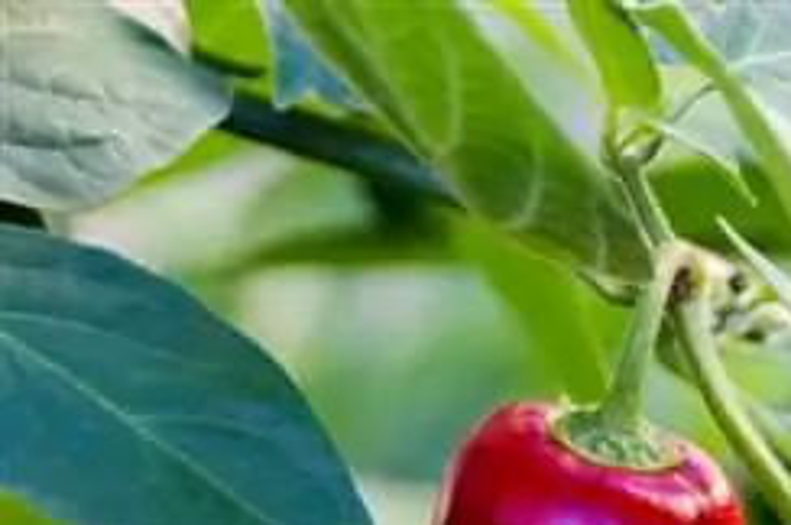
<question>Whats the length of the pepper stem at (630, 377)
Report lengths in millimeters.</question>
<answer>19 mm</answer>
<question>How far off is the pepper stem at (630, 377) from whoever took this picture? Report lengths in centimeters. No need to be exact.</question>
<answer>32 cm</answer>
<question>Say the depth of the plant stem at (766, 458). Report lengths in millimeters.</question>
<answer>307 mm</answer>
